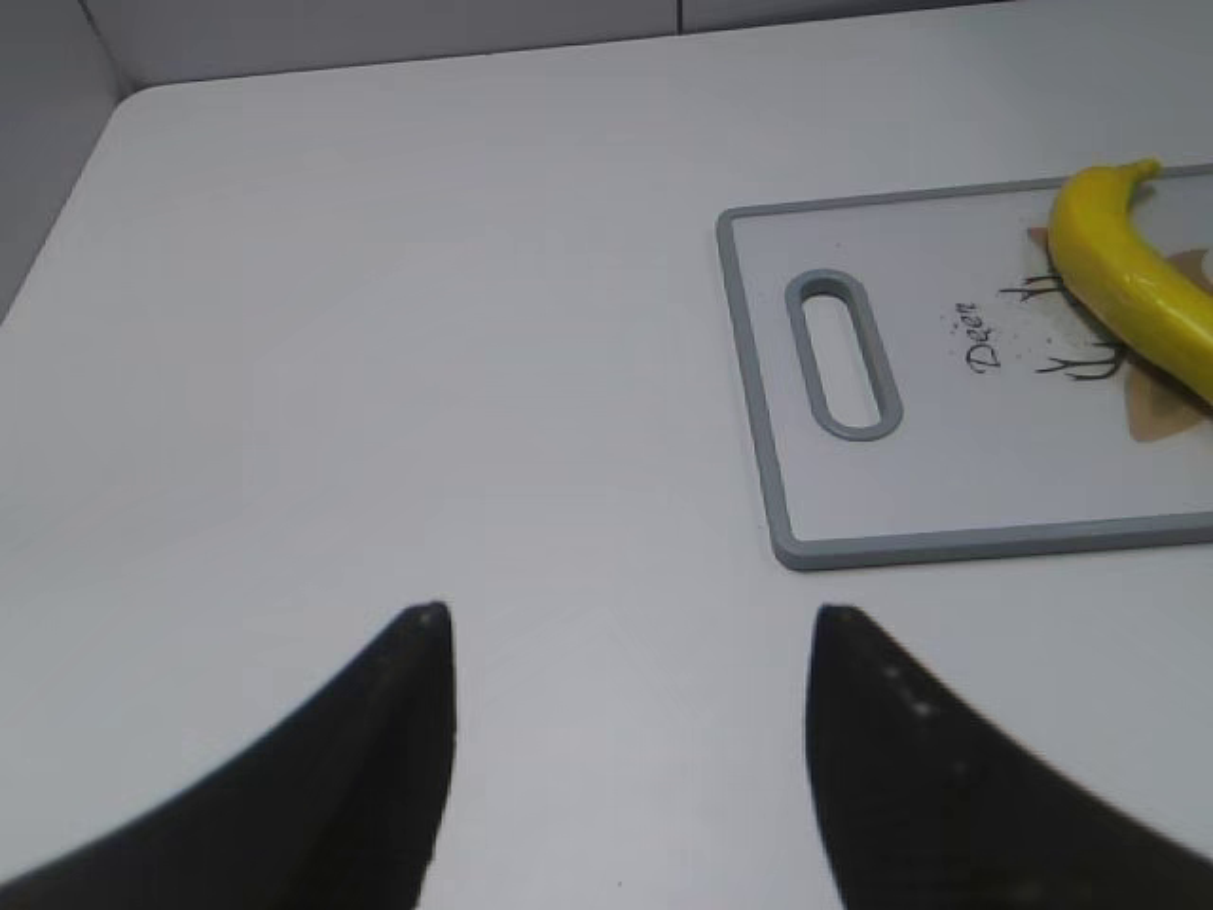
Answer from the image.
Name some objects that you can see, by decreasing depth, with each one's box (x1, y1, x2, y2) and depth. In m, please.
yellow banana: [1048, 159, 1213, 402]; 0.429 m
gray cutting board: [718, 167, 1213, 571]; 0.406 m

